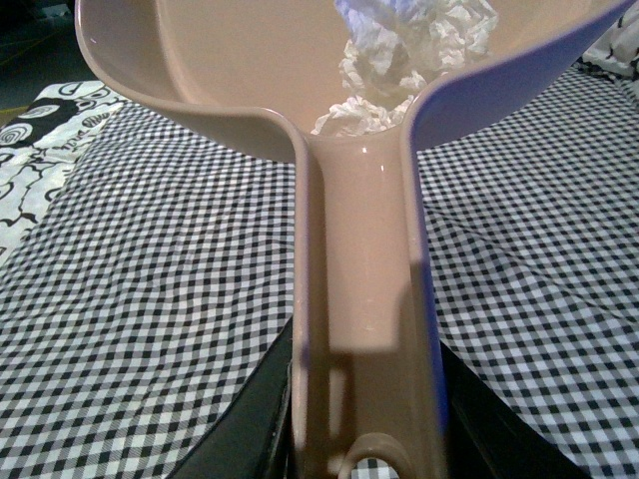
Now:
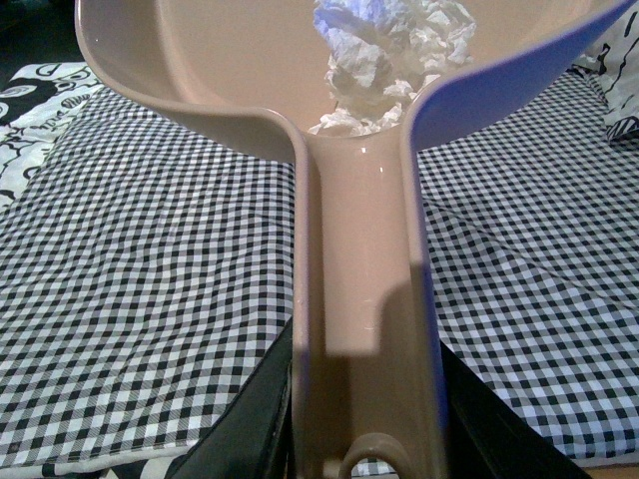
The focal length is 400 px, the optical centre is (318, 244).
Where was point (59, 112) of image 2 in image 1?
[80, 131]
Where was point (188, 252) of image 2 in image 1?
[205, 282]
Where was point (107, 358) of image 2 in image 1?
[123, 397]
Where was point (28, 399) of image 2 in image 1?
[43, 442]
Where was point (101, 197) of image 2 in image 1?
[118, 222]
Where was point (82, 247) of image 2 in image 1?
[99, 276]
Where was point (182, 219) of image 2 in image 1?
[198, 245]
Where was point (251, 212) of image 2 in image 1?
[268, 237]
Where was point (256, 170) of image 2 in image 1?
[273, 192]
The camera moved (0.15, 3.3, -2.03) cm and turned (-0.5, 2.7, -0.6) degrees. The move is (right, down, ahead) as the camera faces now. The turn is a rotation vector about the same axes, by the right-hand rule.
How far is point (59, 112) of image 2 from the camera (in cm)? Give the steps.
Same point in image 1: (80, 131)
Lens distortion: small
Corrected for the turn = (80, 131) rotated by (0.5, -2.7, 0.6) degrees = (54, 121)
Parallax in y = 121 − 112 = 9 px, too small to triangulate
Depth by eye ≈ 109.2 cm
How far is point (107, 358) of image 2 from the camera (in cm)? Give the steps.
Same point in image 1: (123, 397)
Lens distortion: small
Corrected for the turn = (123, 397) rotated by (0.5, -2.7, 0.6) degrees = (98, 395)
Parallax in y = 395 − 358 = 37 px
Pixels from centre = 395 − 244 = 151 px
Depth = (focal length × move down − pixels from centre × move ahead) / parallax = (400 × 3.3 − 151 × (-2.03)) / 37 = (1320 − (-306.53)) / 37 = 1626.53 / 37 = 44.0 cm
